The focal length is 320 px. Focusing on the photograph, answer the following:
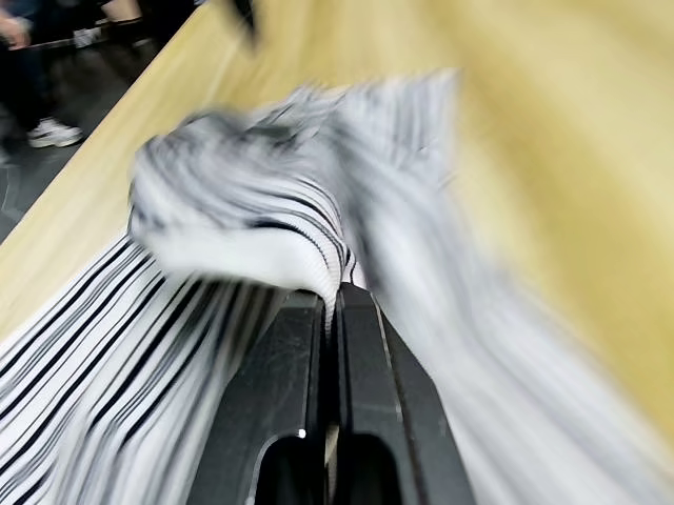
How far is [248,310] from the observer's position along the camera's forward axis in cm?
13.4

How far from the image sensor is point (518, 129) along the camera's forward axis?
0.22m

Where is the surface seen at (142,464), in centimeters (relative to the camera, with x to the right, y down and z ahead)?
(-6.6, 6.6, 10.8)

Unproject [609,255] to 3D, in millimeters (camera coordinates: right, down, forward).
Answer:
(133, -8, 156)

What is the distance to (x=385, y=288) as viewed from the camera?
13.2 centimetres

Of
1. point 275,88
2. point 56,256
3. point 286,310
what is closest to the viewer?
point 286,310

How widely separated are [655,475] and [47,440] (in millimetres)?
206

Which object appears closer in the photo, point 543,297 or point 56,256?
point 543,297

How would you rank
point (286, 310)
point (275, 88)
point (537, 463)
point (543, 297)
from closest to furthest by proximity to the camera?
point (286, 310), point (537, 463), point (543, 297), point (275, 88)

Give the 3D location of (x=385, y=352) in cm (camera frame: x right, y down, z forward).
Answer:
(1.0, 1.6, 6.4)

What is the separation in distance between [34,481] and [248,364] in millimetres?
118

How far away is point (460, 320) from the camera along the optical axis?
0.418 feet

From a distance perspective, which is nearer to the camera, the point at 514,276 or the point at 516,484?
the point at 516,484

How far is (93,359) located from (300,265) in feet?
0.34

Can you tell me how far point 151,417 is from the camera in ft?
0.39

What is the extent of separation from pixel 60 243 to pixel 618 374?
0.29 metres

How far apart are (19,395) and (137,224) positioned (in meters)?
0.09

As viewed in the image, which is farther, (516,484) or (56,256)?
(56,256)

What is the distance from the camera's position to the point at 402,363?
62 millimetres

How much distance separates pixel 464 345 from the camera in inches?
4.80

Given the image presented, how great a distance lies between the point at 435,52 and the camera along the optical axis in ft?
1.03

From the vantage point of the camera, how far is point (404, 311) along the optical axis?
0.419 feet
